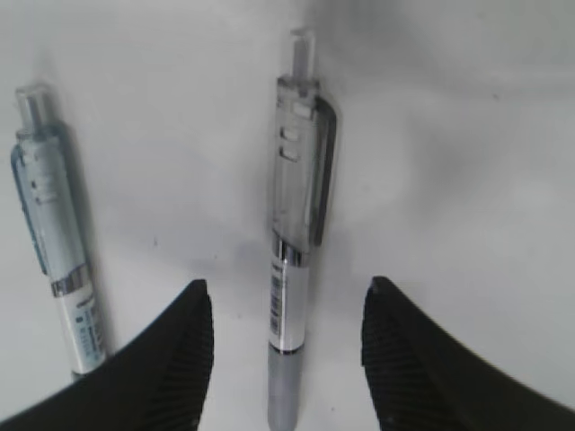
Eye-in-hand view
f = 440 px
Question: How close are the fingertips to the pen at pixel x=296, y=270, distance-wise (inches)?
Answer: About 0.4 inches

